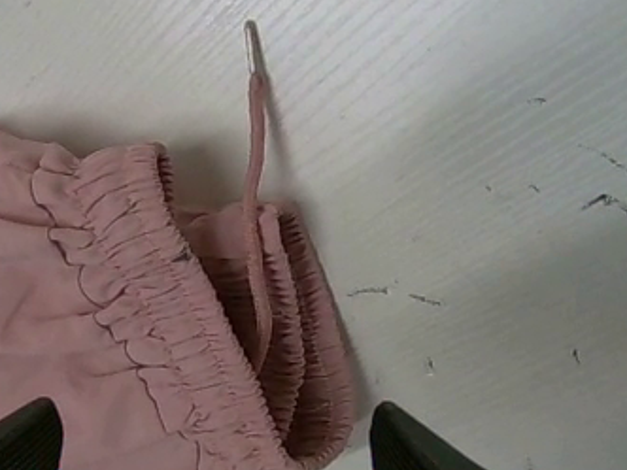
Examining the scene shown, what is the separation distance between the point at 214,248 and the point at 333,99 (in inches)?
2.60

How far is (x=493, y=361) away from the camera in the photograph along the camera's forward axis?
275 millimetres

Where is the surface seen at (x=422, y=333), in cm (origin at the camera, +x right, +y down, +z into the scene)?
(4.0, 3.7, 28.0)

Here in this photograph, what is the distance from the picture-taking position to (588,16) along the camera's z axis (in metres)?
0.235

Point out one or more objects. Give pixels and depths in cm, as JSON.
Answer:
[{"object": "gathered waist", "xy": [206, 359], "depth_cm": 25.5}]

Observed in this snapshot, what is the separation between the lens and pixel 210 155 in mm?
285

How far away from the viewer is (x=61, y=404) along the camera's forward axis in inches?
11.38

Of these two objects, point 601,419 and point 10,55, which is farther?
point 10,55

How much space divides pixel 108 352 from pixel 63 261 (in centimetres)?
3.8

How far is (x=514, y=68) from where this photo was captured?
0.805 feet

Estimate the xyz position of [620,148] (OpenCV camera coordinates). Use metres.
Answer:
(0.094, -0.026, 0.242)

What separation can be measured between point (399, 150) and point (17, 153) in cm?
13.4

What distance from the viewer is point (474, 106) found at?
252 mm

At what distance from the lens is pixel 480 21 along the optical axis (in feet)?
0.801

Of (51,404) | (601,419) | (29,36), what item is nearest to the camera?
(51,404)

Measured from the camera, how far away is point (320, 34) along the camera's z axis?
0.855 feet

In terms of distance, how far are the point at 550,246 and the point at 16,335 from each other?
0.665 feet
